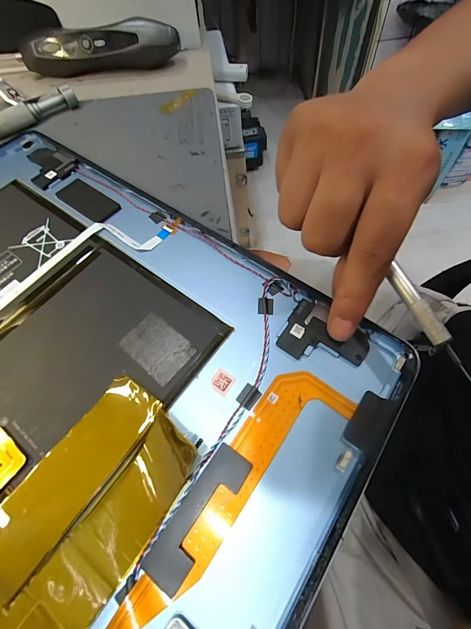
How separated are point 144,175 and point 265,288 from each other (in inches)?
4.95

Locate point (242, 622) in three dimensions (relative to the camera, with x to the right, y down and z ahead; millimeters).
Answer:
(3, 105, 118)

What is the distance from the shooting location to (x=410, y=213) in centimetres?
11.9

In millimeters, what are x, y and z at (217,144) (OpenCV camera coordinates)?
(-13, -133, 229)

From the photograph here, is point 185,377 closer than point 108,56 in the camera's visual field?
Yes

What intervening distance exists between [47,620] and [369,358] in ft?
0.515

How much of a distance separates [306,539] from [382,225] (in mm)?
126

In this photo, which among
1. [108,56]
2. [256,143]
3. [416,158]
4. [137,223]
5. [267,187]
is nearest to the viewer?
[416,158]

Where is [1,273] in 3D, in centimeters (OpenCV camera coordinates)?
(-13.4, -2.5, 18.4)

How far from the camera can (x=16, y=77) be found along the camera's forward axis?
0.984 feet

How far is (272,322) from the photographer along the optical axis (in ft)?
0.536

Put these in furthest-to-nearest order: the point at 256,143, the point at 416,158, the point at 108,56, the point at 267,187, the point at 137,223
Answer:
the point at 267,187 > the point at 256,143 > the point at 108,56 > the point at 137,223 > the point at 416,158

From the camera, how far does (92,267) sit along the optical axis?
18.2cm

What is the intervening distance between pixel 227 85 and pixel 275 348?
0.784 metres

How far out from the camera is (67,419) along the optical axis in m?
0.147

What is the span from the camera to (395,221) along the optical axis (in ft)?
0.396

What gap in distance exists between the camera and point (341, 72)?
120.1cm

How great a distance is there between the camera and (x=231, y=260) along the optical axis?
18.2 cm

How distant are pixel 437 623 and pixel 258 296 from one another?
1.046 feet

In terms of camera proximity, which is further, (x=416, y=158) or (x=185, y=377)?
(x=185, y=377)

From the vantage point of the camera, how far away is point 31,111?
245 mm

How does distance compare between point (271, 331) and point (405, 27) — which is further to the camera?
point (405, 27)

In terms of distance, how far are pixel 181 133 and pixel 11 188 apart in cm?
12.7
